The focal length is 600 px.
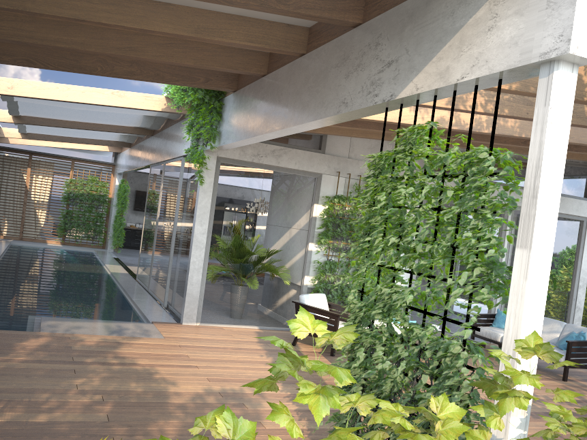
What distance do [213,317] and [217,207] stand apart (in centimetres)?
174

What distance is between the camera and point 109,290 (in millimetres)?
12331

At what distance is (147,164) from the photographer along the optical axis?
1450 centimetres

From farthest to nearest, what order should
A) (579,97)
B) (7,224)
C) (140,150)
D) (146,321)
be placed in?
(7,224) → (140,150) → (146,321) → (579,97)

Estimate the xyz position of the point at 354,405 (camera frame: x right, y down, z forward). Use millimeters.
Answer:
(217, 665, 2155)

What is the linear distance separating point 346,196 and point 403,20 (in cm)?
585

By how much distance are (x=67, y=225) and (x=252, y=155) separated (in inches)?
535

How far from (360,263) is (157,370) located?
117 inches

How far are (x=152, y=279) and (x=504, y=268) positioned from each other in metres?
9.80

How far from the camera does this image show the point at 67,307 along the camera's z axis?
985cm

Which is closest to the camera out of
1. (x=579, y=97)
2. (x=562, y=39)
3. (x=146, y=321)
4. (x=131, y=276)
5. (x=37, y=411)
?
(x=562, y=39)

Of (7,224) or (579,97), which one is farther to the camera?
(7,224)

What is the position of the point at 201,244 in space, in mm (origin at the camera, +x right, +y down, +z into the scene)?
(-1425, 375, 9314)

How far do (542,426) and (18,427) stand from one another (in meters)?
5.06

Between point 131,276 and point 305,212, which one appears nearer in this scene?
point 305,212

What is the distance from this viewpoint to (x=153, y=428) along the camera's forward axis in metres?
4.77

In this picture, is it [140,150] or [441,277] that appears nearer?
[441,277]

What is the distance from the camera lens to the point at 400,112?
4.32m

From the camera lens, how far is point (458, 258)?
3.52 meters

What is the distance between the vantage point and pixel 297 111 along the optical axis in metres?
5.88

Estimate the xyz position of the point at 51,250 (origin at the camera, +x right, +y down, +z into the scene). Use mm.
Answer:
(-7710, 987, 19020)

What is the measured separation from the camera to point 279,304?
9.92 metres

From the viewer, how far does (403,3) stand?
14.0 feet
